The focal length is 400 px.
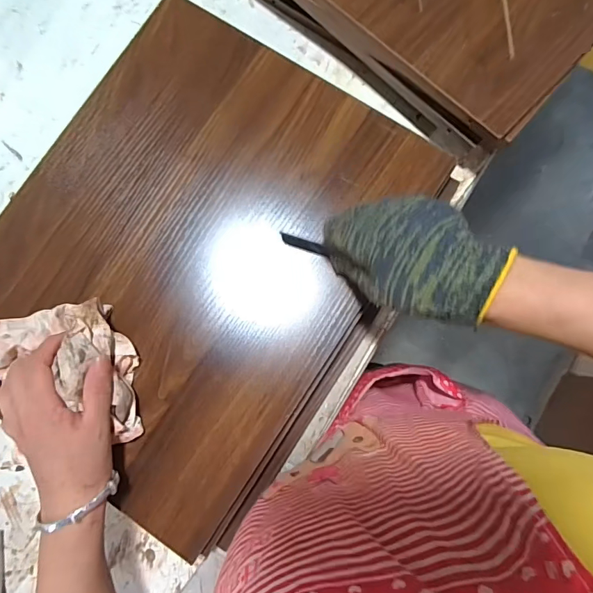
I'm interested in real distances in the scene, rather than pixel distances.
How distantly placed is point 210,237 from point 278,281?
7.5 centimetres

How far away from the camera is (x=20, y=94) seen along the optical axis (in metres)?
0.429

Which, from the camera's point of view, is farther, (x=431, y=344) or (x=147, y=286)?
(x=431, y=344)

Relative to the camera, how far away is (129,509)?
0.329 m

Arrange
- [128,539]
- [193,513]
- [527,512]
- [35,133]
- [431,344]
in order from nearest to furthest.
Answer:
[527,512] < [193,513] < [128,539] < [35,133] < [431,344]

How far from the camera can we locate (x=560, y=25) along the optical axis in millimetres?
396

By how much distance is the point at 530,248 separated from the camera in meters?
1.406

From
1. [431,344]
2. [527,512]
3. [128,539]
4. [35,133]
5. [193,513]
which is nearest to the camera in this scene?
[527,512]

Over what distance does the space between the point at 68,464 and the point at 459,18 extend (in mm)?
507

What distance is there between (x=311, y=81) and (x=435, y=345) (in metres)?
1.117

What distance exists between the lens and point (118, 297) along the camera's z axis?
35.0 cm

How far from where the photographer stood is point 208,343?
0.350 m

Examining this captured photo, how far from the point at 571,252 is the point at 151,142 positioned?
1.474 m

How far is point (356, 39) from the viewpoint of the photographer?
1.324 feet

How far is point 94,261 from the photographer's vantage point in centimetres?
35.5

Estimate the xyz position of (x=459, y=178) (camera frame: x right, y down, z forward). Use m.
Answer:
(0.167, -0.124, 0.441)

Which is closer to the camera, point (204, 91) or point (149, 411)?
point (149, 411)

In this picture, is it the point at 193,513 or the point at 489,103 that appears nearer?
the point at 193,513

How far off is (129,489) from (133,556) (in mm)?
98

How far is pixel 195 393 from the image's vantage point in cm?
34.5

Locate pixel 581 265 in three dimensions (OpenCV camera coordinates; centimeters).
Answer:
(92.8, -10.1, 142.2)

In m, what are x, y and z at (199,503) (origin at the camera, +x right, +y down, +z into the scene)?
(-0.086, 0.178, 0.334)

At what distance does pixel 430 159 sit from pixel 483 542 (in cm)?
31.2
